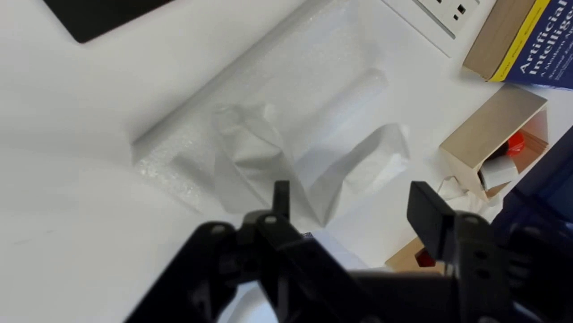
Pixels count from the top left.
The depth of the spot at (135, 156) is 11.5 in.
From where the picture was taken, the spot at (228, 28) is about 10.3 in away.
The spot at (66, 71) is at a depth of 9.2 in.
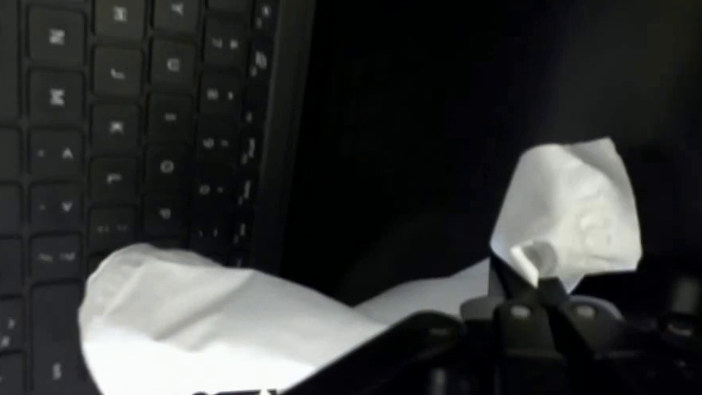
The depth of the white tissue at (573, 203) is 5.9 in.
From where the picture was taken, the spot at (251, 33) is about 9.0 in away.
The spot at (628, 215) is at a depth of 6.0 in.
